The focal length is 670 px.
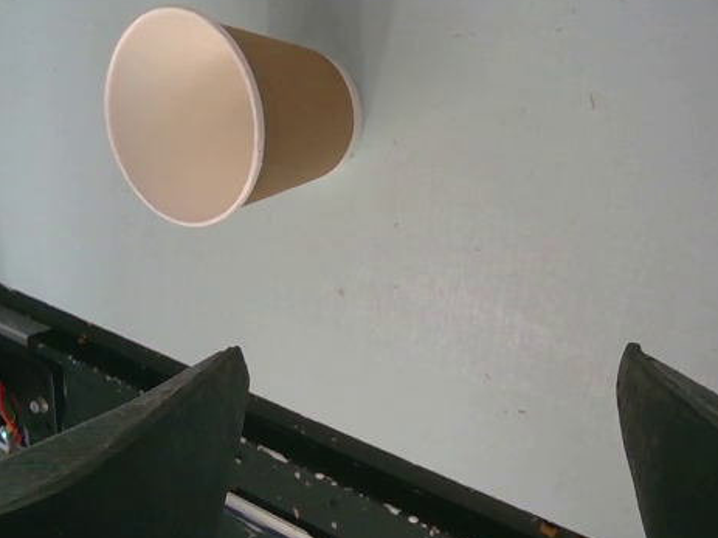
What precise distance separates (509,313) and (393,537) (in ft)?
0.540

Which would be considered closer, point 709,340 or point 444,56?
point 709,340

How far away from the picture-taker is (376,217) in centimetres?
35.3

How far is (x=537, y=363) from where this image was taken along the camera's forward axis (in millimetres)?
319

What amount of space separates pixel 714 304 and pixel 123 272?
37.5 centimetres

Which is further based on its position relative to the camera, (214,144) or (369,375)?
(369,375)

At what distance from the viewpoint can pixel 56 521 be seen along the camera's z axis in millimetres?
77

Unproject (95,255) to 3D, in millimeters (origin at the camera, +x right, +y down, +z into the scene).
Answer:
(-182, -9, 491)

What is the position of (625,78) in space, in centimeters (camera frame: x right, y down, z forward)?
(11.1, -7.9, 26.8)

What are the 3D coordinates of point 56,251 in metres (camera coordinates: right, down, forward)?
(-0.219, -0.012, 0.516)

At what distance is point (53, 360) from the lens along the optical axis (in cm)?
54.2

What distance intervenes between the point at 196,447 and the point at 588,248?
0.221 m

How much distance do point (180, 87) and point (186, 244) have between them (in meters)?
0.138

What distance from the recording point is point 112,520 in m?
0.090

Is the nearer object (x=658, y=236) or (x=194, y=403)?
(x=194, y=403)

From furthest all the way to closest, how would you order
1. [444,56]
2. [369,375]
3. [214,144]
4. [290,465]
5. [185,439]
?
[290,465] → [369,375] → [214,144] → [444,56] → [185,439]

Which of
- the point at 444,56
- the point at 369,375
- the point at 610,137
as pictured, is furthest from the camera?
the point at 369,375

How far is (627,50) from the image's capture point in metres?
0.265

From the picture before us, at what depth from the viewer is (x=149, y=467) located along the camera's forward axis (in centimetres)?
10.1

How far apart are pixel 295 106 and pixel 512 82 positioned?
9.7 centimetres

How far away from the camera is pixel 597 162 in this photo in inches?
11.09

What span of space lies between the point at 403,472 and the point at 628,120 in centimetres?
23.7

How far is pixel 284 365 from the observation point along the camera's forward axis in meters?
0.414
